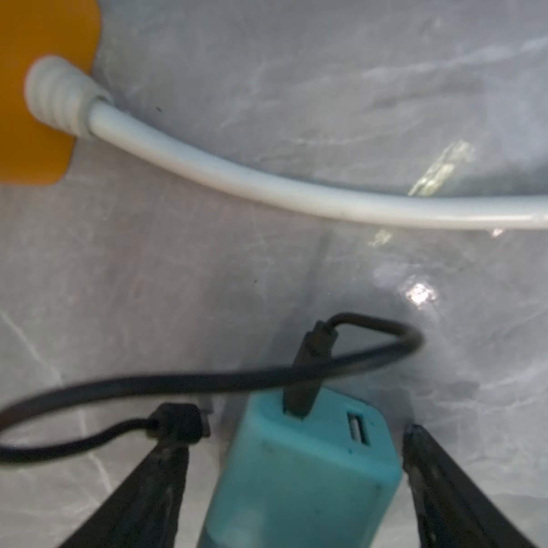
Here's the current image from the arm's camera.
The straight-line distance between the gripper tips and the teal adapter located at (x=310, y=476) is 1.0in.
